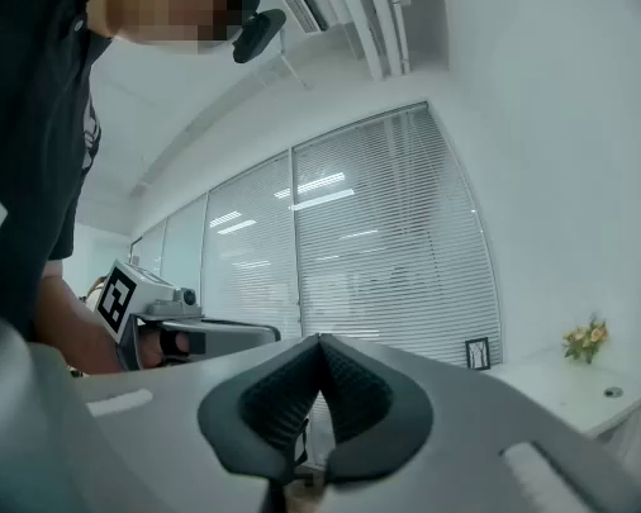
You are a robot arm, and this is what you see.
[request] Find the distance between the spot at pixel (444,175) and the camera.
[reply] Its depth is about 97.1 cm.
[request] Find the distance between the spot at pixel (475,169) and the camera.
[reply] Its depth is about 86.8 cm.
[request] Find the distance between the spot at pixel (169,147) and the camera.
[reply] Its depth is about 233.1 cm.
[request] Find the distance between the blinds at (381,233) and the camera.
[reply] Its depth is about 109.5 cm.
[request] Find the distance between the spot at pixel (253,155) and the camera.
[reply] Its depth is about 165.6 cm.
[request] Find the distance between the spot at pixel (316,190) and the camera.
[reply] Its depth is about 132.4 cm.
